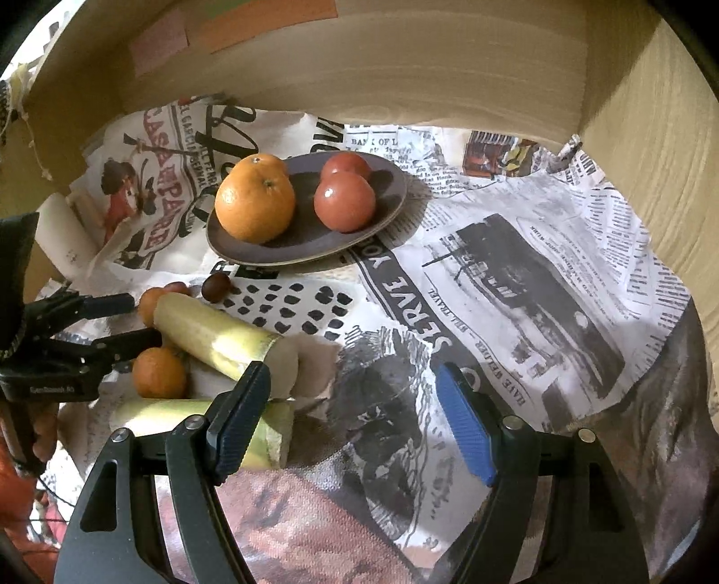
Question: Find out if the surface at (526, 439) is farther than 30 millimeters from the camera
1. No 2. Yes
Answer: 2

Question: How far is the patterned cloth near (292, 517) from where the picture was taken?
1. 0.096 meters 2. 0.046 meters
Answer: 1

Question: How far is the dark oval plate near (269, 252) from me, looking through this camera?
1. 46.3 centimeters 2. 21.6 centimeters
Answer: 2

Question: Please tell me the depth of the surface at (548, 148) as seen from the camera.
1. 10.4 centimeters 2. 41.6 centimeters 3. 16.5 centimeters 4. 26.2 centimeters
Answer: 4

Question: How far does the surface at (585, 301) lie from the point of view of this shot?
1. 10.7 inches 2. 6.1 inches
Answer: 2

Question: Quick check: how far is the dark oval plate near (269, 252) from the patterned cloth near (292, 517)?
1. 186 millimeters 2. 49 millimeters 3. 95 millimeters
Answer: 1

